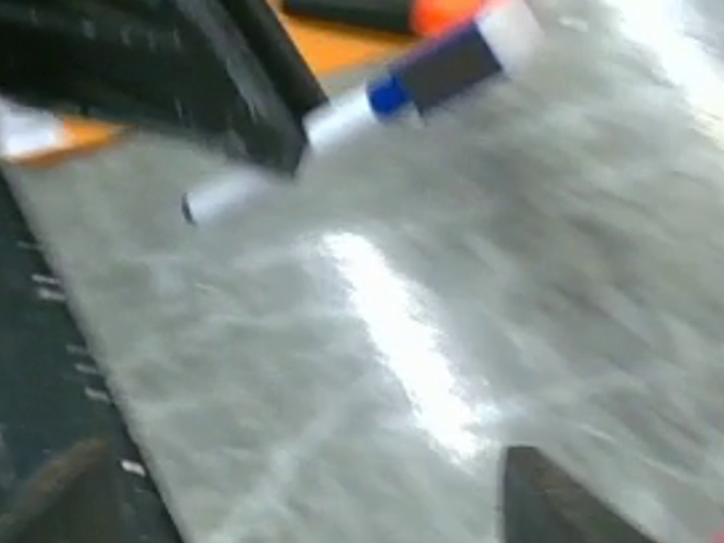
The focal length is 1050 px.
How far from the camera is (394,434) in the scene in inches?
16.48

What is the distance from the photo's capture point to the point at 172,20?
0.778 ft

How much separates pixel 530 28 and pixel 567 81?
20.8 centimetres

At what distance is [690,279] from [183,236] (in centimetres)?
22.1

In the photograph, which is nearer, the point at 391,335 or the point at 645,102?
the point at 645,102

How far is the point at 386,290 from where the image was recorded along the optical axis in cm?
43.0

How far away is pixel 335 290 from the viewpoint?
440 millimetres

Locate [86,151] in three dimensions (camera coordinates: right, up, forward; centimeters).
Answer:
(-13.2, 5.7, 50.7)

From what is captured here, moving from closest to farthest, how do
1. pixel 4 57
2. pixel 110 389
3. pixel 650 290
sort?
1. pixel 4 57
2. pixel 650 290
3. pixel 110 389

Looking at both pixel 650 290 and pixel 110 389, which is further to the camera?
pixel 110 389

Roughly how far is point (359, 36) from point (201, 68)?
22.2cm

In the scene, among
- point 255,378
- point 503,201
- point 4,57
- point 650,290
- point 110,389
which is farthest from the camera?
point 110,389

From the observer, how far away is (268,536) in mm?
433

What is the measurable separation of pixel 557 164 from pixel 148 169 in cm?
19.2

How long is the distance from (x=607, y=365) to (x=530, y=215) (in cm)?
6.6

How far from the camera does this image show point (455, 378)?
41.2 cm

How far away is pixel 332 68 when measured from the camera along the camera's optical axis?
0.46 meters

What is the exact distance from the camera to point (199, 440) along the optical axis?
0.46 m

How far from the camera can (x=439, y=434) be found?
411 millimetres

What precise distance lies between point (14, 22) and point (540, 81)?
22.9 centimetres

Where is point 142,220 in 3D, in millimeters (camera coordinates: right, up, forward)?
(-101, 23, 486)

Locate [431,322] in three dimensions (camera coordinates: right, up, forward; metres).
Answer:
(0.027, -0.021, 0.420)

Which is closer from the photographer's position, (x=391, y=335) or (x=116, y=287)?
(x=391, y=335)
